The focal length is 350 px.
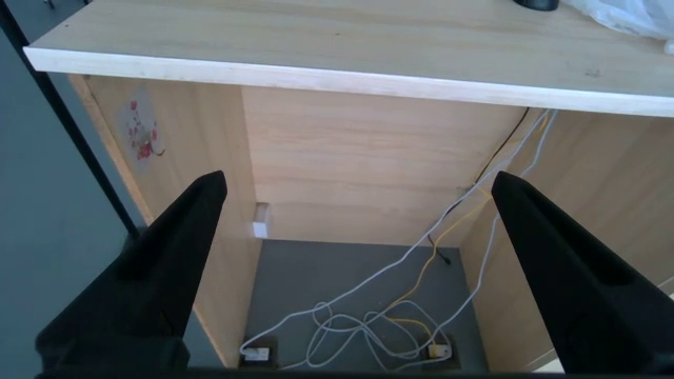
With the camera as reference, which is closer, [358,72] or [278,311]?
[358,72]

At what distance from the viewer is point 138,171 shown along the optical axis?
0.387 meters

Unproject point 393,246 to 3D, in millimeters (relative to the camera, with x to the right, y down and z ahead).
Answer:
(201, 180, 1311)

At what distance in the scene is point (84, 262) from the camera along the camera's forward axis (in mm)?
1201

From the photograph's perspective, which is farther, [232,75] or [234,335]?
[234,335]

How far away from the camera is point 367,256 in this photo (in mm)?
1278

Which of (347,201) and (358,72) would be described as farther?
(347,201)

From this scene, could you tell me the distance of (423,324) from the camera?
1.142m

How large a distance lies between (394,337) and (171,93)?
3.116 feet

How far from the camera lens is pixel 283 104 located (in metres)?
0.865

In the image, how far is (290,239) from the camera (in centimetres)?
129.0

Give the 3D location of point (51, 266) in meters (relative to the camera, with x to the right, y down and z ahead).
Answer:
(-0.951, 0.225, 1.162)

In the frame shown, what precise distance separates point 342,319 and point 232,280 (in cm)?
42.7

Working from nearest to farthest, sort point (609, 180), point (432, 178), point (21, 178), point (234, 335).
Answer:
point (609, 180), point (234, 335), point (432, 178), point (21, 178)

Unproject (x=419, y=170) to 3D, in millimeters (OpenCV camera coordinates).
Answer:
(235, -82, 1033)

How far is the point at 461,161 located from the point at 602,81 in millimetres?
743

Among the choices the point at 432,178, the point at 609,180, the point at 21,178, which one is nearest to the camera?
the point at 609,180

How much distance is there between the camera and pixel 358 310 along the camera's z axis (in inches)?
45.45

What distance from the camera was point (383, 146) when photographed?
0.966 m

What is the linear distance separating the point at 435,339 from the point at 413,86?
103.5cm

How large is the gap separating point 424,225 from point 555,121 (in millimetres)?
531

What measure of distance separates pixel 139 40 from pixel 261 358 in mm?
969

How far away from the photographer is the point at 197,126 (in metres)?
0.569
